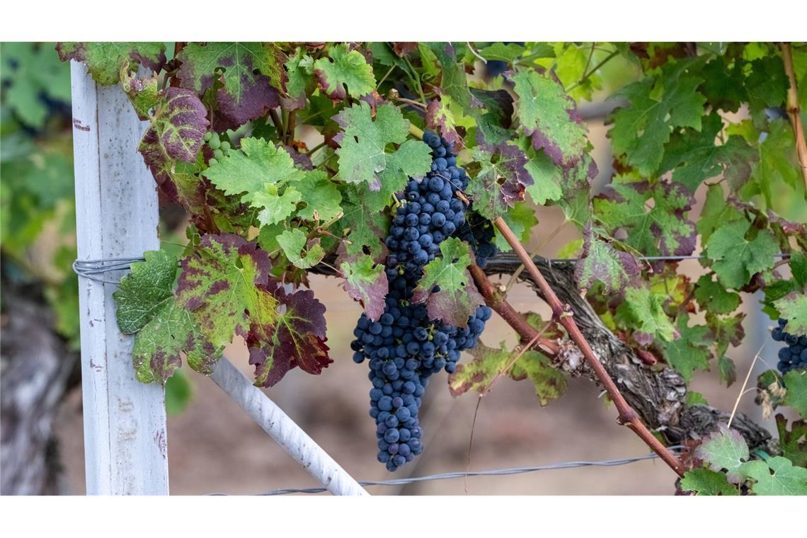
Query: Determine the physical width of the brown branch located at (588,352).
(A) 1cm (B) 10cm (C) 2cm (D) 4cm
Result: A
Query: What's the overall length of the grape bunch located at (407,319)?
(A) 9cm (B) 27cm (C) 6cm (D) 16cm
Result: B
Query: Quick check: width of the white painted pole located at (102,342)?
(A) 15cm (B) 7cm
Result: B
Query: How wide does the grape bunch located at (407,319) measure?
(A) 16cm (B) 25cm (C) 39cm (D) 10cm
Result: D
